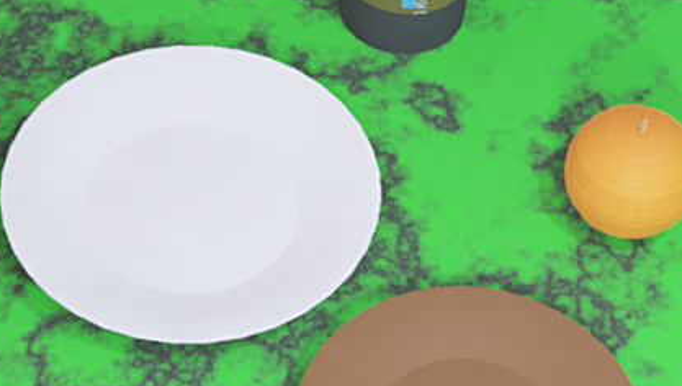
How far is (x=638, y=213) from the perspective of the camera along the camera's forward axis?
121.1cm

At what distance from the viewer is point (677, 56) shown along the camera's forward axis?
1359 millimetres

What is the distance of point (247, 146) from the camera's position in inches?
50.66

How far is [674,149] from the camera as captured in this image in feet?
3.975

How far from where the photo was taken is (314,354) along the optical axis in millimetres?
1194

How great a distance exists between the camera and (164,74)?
1304 millimetres

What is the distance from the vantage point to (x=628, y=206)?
120.9 centimetres
